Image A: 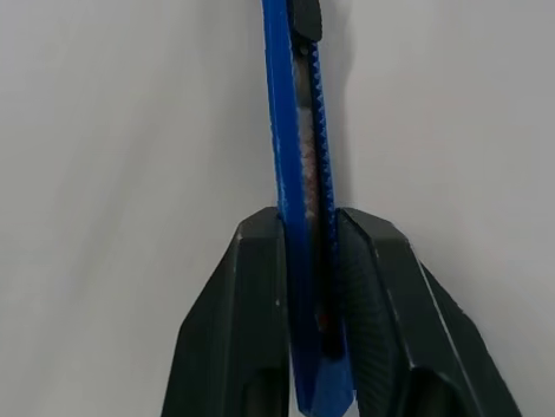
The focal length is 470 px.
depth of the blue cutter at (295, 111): 3.7 in
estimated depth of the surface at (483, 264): 3.9 in
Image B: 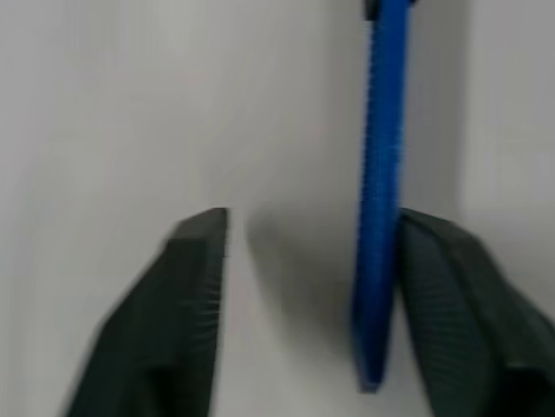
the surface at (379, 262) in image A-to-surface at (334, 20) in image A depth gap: 1.4 in
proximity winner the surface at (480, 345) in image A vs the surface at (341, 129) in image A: the surface at (480, 345) in image A
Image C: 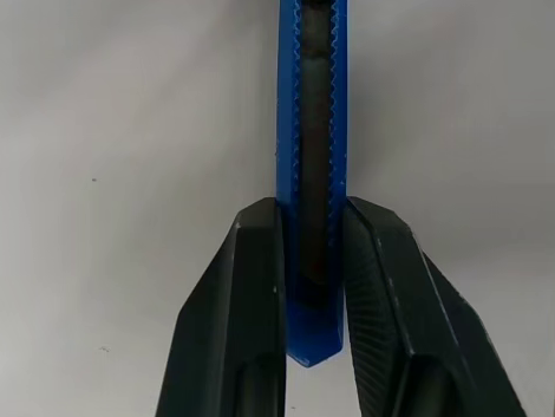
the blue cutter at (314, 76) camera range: 3.6 in
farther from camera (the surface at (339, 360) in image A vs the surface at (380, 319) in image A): the surface at (339, 360) in image A
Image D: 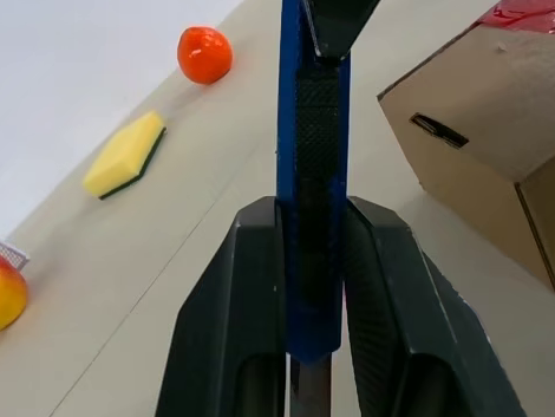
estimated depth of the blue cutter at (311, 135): 3.3 in
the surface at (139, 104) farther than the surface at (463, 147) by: 22.1 in
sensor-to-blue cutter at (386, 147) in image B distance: 3.7 in
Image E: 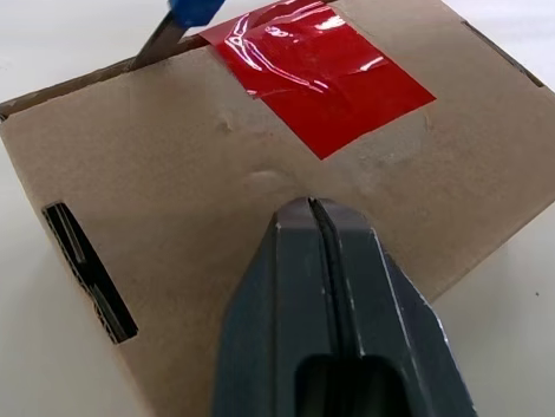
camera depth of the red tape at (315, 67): 5.2 in
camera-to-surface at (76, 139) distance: 4.3 in
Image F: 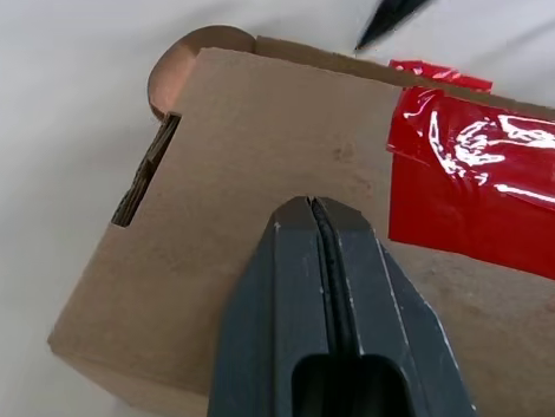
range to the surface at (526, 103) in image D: 5.4 in
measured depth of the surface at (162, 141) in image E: 4.4 in
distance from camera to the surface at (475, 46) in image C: 4.1 in
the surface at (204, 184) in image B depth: 4.5 in
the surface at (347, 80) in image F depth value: 5.0 in
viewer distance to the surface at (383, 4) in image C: 4.1 in
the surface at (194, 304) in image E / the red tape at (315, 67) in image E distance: 3.0 in
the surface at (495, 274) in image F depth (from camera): 3.9 in
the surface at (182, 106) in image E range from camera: 4.7 in
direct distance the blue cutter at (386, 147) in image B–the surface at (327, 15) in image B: 1.5 in
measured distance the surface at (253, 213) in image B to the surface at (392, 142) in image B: 1.5 in
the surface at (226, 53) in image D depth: 21.0 in
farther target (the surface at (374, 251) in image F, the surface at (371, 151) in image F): the surface at (371, 151) in image F
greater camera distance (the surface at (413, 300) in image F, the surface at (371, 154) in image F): the surface at (371, 154) in image F
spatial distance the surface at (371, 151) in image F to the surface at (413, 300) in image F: 2.2 in
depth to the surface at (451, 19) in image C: 4.1 in
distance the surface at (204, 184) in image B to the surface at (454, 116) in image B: 2.4 in
